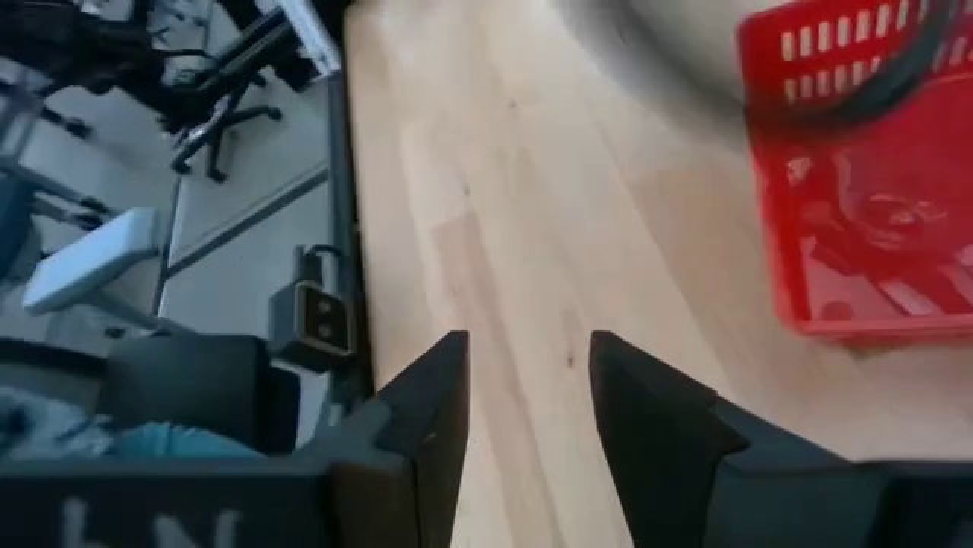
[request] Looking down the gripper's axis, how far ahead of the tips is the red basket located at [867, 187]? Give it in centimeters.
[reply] 12.2
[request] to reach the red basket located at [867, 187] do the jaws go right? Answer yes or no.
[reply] yes
